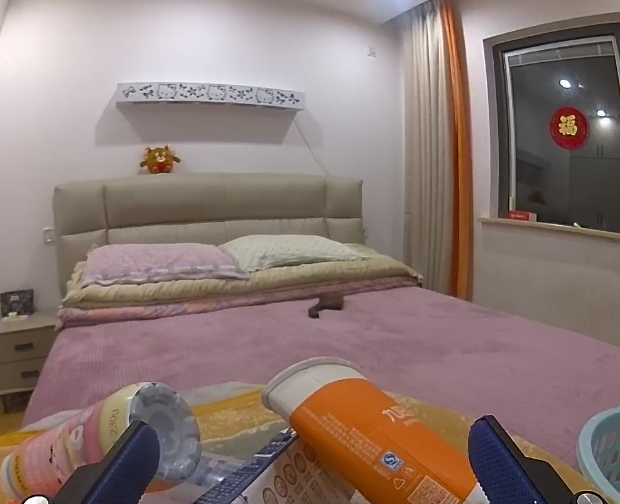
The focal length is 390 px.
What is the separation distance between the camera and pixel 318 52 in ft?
8.436

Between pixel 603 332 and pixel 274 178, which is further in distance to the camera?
pixel 274 178

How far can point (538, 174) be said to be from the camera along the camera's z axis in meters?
2.065

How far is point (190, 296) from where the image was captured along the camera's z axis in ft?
4.896

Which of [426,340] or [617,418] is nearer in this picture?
[617,418]

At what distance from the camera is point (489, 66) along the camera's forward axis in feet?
7.289

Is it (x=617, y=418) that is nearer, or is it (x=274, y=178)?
(x=617, y=418)

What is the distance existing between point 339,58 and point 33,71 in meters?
2.102

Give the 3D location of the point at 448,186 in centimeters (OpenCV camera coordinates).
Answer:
(91.2, -45.8, 243.9)

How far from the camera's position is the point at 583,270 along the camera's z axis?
171.1 cm

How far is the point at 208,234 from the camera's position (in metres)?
2.088

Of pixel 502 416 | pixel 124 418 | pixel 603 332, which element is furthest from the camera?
pixel 603 332

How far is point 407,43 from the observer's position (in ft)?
8.863

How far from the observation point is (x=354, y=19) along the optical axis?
269.2 centimetres

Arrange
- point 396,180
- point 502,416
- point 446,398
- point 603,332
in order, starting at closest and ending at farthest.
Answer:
point 502,416 < point 446,398 < point 603,332 < point 396,180

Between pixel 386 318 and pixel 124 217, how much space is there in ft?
4.745

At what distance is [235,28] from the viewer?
227.3cm

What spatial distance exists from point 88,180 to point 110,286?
83.9cm

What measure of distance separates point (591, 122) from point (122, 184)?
2634 millimetres

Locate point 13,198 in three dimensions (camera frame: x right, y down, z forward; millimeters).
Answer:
(-1707, -391, 1753)

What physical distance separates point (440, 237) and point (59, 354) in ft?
7.563

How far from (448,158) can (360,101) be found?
80.8cm

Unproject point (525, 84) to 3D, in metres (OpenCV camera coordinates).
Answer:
(1.369, -1.151, 2.075)
